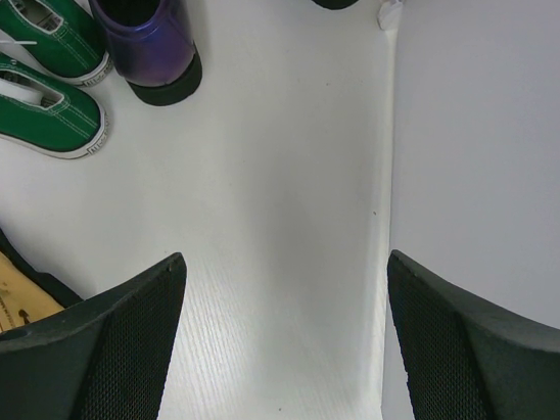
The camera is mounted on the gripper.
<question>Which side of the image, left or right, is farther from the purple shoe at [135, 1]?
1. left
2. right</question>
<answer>2. right</answer>
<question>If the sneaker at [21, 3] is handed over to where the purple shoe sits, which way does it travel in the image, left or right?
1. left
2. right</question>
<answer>2. right</answer>
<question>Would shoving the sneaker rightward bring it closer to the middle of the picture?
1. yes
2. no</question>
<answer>1. yes</answer>
